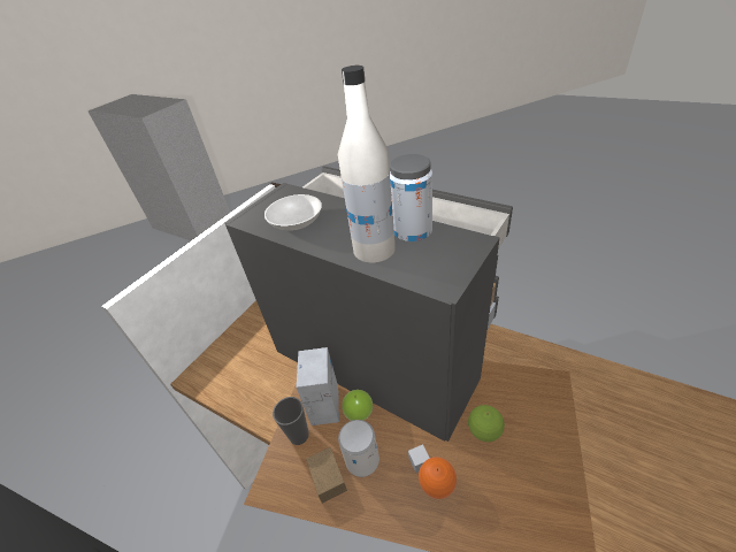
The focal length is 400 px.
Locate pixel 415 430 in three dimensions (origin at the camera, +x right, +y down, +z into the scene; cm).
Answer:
(10.9, 35.3, 90.8)

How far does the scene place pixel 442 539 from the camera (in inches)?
29.27

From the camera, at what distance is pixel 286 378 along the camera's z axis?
1.053 metres

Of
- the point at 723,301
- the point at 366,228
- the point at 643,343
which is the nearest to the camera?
the point at 366,228

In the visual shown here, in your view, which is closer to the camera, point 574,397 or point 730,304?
point 574,397

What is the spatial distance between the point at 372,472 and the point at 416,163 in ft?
2.067

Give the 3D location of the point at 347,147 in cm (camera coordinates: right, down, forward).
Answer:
(-2.9, -18.4, 57.2)

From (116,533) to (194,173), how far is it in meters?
2.033

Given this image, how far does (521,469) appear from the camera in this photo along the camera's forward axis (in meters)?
0.821

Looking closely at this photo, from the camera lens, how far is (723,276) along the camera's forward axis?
2.097 metres

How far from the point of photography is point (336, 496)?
2.690 feet

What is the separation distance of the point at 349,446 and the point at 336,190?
61.5cm

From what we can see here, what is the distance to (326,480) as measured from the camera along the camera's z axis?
805 mm

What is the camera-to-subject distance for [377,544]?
1.355 metres

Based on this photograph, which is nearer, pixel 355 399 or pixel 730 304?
pixel 355 399

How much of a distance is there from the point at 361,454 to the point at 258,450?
3.016 ft

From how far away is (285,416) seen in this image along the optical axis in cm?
90.5
